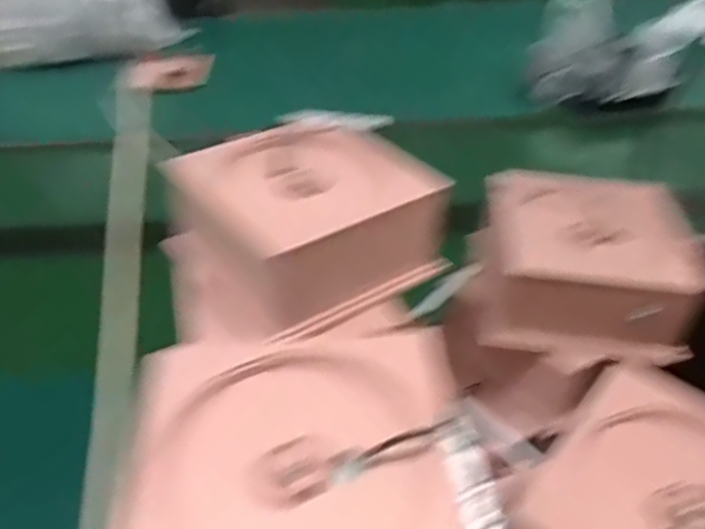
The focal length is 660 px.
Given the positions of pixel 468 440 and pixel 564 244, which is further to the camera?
pixel 564 244

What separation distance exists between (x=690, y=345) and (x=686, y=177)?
572 millimetres

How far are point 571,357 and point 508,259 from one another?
7.2 centimetres

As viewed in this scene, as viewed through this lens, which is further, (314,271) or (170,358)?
(314,271)

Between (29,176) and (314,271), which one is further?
(29,176)

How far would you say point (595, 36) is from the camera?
84.2 cm

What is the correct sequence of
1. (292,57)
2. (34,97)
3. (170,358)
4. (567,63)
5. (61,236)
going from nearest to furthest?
(170,358)
(61,236)
(567,63)
(34,97)
(292,57)

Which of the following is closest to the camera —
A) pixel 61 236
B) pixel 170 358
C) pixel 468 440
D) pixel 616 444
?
pixel 468 440

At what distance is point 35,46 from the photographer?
93.8cm

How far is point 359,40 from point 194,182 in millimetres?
717

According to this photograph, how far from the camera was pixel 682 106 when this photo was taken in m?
0.83

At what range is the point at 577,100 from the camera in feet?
2.77

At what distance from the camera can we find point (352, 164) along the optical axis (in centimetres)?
35.3

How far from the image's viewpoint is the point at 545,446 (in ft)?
1.33

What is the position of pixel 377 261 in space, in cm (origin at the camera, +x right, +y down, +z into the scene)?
(1.2, -0.2, 33.0)

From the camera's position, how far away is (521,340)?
1.286 feet

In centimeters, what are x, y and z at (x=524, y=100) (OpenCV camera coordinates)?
(22.8, -21.7, 88.6)

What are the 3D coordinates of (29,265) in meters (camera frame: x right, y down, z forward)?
(-0.379, 0.002, 0.747)

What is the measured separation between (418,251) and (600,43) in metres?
0.63

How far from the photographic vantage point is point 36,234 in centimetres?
74.6

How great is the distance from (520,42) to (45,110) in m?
0.68

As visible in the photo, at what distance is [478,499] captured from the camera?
0.646ft

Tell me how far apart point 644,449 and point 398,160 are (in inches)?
7.08
